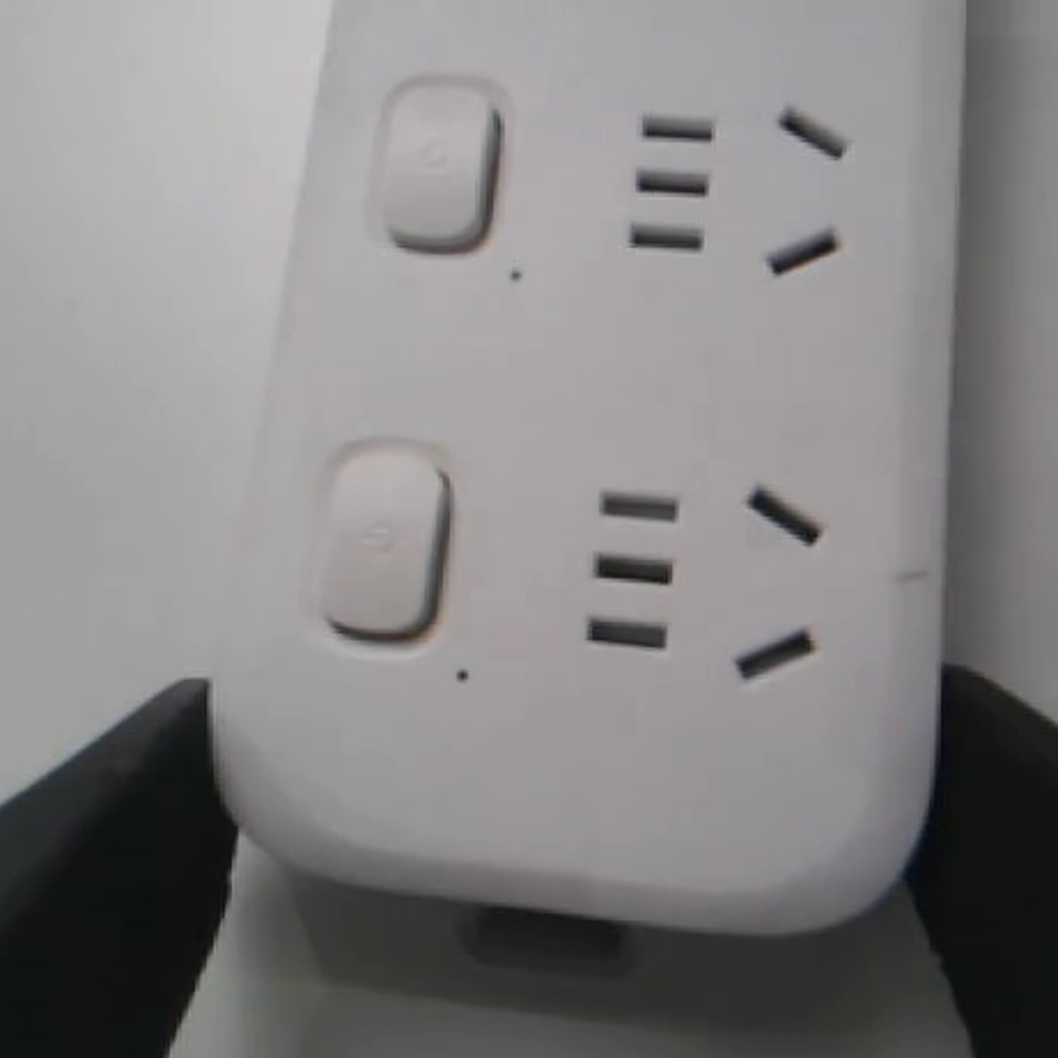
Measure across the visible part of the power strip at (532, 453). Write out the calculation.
Physical size ~ 6.9 cm
Edges: (265, 443), (944, 469)
Apparent size = sqrt((944 - 265)**2 + (469 - 443)**2) = 679 px
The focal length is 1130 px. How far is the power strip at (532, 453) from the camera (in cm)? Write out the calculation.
Depth = focal length * physical size / apparent size = 1130 * 6.9 / 679 = 11.5 cm
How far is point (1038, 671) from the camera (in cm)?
13.6
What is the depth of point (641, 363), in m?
0.115
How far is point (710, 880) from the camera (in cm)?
10.4
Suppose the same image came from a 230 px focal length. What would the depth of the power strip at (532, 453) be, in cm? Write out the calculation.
Depth = focal length * physical size / apparent size = 230 * 6.9 / 679 = 2.3 cm
